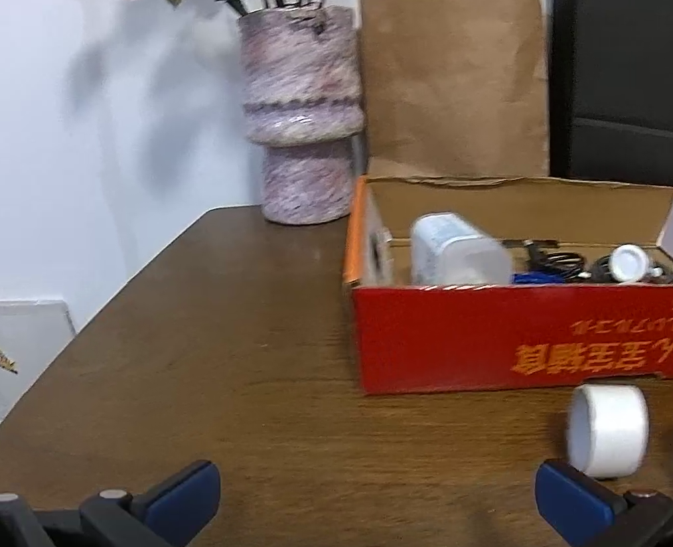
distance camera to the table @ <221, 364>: 13 in
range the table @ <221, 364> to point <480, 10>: 17 in
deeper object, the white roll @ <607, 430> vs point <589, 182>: point <589, 182>
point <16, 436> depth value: 10 in
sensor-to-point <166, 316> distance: 15 in
